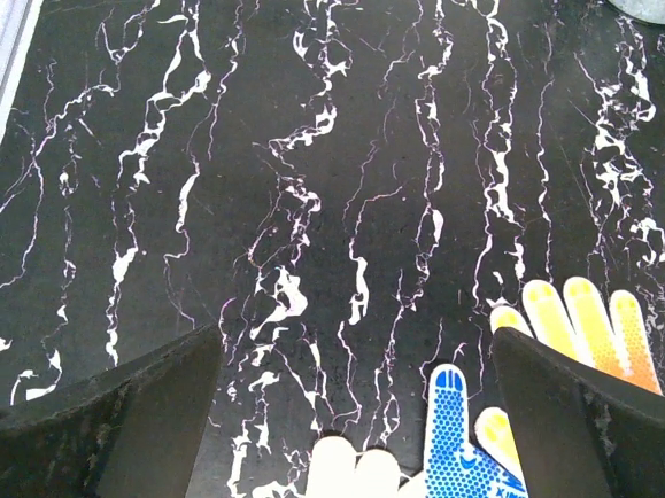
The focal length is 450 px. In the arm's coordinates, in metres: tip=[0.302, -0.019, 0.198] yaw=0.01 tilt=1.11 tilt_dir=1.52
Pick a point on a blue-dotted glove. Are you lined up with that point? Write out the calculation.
Blue-dotted glove: at (473, 493)
Where the gripper would land if lowered vertically: (327, 363)
Error right in the image ≈ 0.101 m
Error up in the image ≈ -0.089 m
Image right, in the arm's axes = (cos(yaw), sin(yaw)) = (cos(0.01), sin(0.01)) = (1.000, 0.010)
Image up, in the arm's axes = (-sin(yaw), cos(yaw)) = (-0.010, 1.000)
Move = error right × image right + error up × image up = 0.101 × (1.000, 0.010) + (-0.089) × (-0.010, 1.000) = (0.102, -0.088) m
Goal = tip + move = (0.302, -0.019) + (0.102, -0.088) = (0.404, -0.107) m
Distance to move = √(0.102² + (-0.088)²) = 0.135 m
Lined up (within 0.02 m)? 0.135 ≥ 0.02, so no
